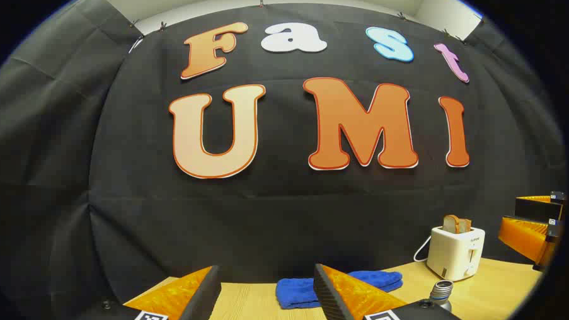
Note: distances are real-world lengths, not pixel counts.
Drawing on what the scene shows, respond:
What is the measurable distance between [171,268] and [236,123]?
588mm

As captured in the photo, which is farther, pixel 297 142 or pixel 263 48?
pixel 263 48

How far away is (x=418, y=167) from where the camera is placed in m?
0.55

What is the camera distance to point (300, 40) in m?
0.64

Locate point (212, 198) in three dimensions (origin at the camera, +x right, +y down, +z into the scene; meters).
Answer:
(-0.208, 0.123, 0.548)

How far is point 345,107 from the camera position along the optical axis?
22.15 inches

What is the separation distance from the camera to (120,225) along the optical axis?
477mm

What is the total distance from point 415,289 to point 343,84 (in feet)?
2.40

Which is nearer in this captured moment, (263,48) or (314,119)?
(314,119)

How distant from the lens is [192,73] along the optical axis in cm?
61.8

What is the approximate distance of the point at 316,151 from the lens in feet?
1.82

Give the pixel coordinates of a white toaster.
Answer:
(455, 249)

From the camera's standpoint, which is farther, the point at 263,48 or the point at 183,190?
the point at 263,48

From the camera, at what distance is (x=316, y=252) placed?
53.7 centimetres

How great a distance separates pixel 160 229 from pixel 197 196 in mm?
189

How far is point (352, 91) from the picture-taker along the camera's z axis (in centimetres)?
57.9

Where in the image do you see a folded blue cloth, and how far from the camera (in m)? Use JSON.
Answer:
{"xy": [299, 293], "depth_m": 0.422}

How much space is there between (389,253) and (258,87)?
74.9 cm

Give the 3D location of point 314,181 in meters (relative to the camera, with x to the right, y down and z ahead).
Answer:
(0.083, 0.067, 0.554)
